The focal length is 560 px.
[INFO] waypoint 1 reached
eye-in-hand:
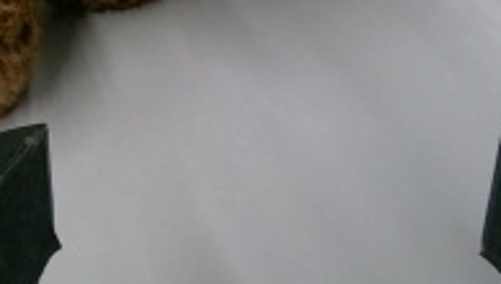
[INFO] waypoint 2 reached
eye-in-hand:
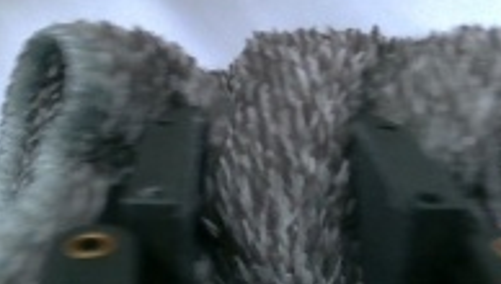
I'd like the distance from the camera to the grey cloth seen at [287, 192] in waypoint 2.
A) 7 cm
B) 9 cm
B
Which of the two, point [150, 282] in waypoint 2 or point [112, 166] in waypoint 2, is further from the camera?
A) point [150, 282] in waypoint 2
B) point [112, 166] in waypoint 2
B
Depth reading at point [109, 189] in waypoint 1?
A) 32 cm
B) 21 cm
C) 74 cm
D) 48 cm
B
